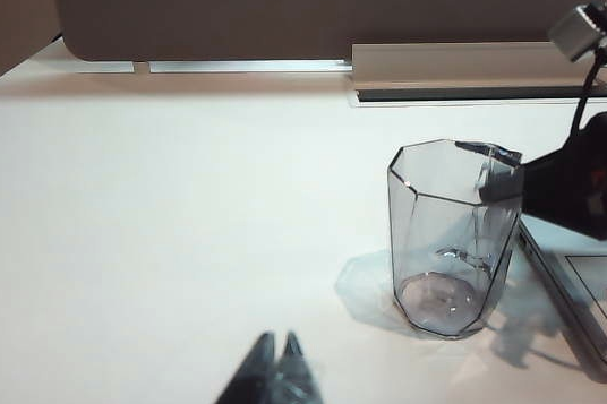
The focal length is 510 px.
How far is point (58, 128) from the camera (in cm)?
59.8
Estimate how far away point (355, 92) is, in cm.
71.7
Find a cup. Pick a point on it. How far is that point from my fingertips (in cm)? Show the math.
Where the fingertips would meet: pixel (278, 351), depth ≈ 9.5 cm
Cup: pixel (456, 190), depth ≈ 33.2 cm
Ahead = object depth - fingertip depth = 33.2 - 9.5 = 23.7 cm
Right of the fingertips ≈ 9.2 cm
Down from the fingertips ≈ -0.9 cm
Distance = sqrt(ahead^2 + right^2 + down^2) = sqrt(23.7^2 + 9.2^2 + (-0.9)^2) = 25.4 cm
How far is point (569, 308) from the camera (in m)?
0.322
